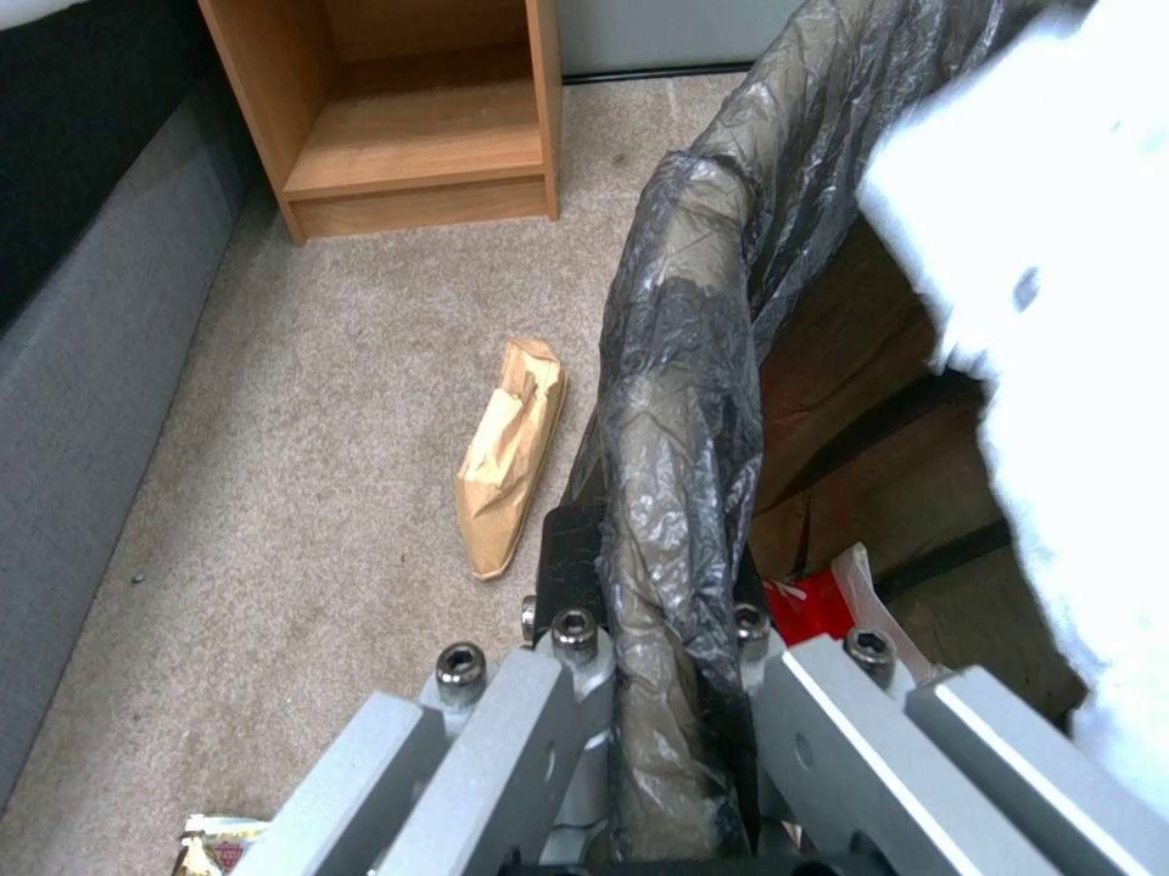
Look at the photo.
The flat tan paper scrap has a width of seven centimetres.
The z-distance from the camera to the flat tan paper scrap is fifty-four centimetres.
